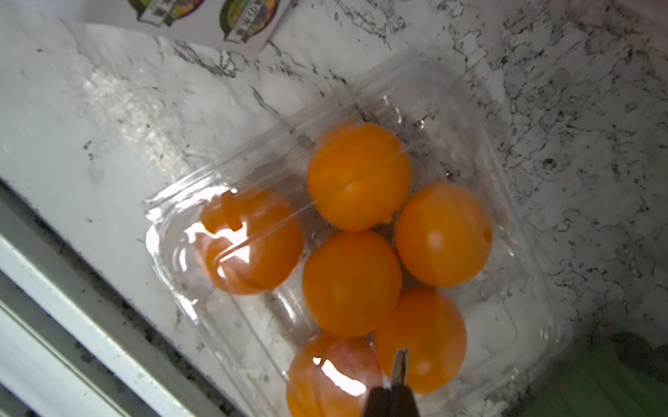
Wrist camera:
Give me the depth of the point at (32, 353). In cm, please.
The point at (32, 353) sits about 16.5cm away.
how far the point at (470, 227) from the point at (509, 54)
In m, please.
The distance is about 0.067m.
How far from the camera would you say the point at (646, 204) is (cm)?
Its depth is about 15.4cm.
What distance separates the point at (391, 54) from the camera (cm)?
The camera is 14.2cm from the point at (391, 54).
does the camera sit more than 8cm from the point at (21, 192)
yes
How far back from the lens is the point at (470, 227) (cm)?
It's about 12.2cm away.
